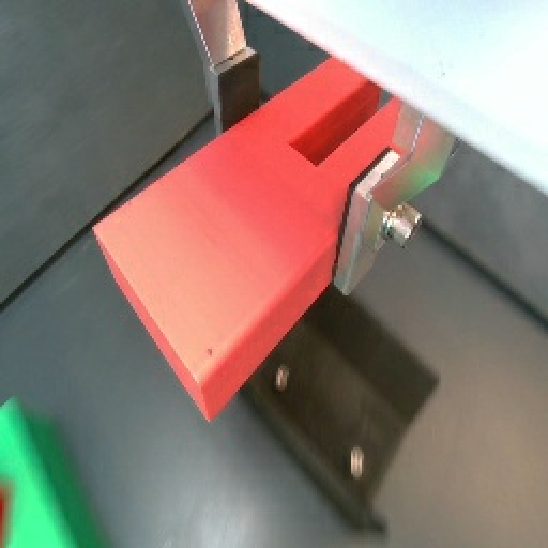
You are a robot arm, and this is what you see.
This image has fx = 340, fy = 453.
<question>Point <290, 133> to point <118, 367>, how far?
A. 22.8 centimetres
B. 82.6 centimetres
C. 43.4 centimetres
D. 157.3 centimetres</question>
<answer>A</answer>
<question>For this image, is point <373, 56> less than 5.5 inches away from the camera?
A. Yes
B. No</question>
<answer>A</answer>
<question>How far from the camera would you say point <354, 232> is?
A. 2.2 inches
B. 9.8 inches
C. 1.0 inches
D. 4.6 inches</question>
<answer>D</answer>
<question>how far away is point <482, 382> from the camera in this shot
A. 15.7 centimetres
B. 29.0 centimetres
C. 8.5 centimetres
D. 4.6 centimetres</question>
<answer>B</answer>
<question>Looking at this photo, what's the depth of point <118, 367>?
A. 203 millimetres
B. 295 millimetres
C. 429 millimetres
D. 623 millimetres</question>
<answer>B</answer>
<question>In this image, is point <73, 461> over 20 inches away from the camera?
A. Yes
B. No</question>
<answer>B</answer>
